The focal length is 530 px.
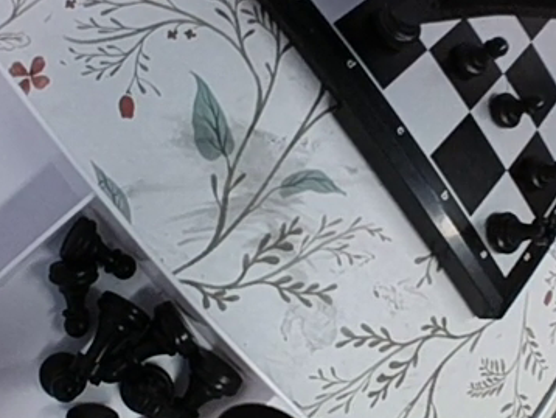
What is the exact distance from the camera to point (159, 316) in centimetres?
15.8

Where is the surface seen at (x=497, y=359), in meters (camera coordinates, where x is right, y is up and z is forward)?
(0.104, -0.072, 0.229)

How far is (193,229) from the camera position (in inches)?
7.10

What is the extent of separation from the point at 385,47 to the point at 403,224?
71 mm

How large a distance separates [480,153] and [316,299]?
0.301 ft

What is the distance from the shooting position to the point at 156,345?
16.0 centimetres

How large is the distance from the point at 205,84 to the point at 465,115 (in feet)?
0.351

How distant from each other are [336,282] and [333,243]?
15 mm

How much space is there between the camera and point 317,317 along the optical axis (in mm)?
196

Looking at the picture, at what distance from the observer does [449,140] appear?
20.5 centimetres

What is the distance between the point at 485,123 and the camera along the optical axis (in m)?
0.213

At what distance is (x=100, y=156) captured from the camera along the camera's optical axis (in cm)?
17.0

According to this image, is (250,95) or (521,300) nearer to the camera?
(250,95)

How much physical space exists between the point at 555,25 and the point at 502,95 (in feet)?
0.231

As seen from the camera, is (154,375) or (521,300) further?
(521,300)

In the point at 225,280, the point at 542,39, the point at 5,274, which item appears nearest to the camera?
the point at 5,274

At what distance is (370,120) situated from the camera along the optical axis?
19.2 centimetres

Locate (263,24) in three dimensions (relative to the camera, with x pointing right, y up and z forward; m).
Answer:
(-0.005, 0.071, 0.196)

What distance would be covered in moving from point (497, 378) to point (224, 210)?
0.153 meters

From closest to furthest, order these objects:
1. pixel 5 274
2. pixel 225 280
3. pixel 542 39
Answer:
pixel 5 274 → pixel 225 280 → pixel 542 39

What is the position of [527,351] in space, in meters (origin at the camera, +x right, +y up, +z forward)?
(0.123, -0.072, 0.237)

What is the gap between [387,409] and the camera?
205 millimetres

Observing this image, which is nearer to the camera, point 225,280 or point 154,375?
point 154,375
